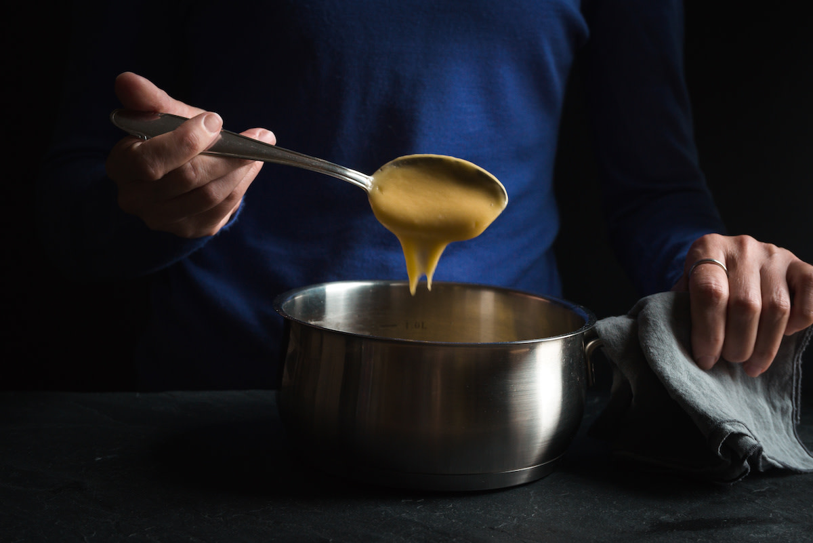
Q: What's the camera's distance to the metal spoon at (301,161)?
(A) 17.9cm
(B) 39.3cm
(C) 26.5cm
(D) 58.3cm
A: (D)
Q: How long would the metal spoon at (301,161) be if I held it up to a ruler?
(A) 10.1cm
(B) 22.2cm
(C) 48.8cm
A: (B)
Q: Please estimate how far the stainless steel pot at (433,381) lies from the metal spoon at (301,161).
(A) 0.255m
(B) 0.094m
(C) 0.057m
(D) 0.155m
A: (D)
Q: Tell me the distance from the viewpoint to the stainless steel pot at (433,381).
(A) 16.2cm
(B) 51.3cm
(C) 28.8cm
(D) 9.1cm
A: (B)
